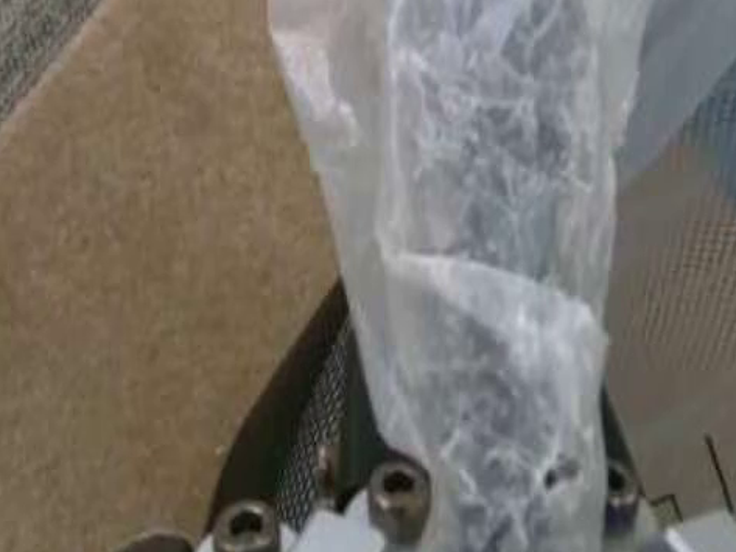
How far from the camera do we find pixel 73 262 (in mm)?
382

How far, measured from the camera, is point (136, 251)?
1.290ft

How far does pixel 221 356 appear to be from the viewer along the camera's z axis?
0.387m

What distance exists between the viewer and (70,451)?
35.3 centimetres

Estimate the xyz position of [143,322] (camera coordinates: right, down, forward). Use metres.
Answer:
(-0.111, 0.018, 0.382)

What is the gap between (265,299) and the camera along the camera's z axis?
404 millimetres

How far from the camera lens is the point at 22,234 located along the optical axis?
380 millimetres

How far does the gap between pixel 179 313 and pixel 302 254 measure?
0.071m

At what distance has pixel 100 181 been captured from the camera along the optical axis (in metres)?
0.401

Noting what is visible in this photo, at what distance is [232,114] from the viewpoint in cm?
43.5

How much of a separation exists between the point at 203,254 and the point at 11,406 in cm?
10.7

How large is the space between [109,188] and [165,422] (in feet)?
0.326

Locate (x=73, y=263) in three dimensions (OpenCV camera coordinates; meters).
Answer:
(-0.145, -0.004, 0.382)

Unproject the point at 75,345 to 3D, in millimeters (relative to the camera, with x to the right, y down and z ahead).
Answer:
(-140, 26, 369)

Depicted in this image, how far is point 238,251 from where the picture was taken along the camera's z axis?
0.409 metres
